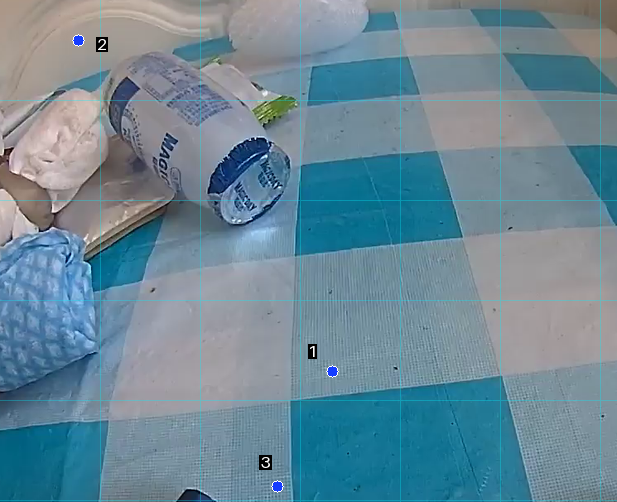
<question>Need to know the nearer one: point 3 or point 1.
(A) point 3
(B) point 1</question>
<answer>(A) point 3</answer>
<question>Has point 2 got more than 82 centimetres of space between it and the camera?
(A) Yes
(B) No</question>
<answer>(B) No</answer>
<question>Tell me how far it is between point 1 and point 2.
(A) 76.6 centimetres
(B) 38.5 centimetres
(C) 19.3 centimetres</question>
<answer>(B) 38.5 centimetres</answer>
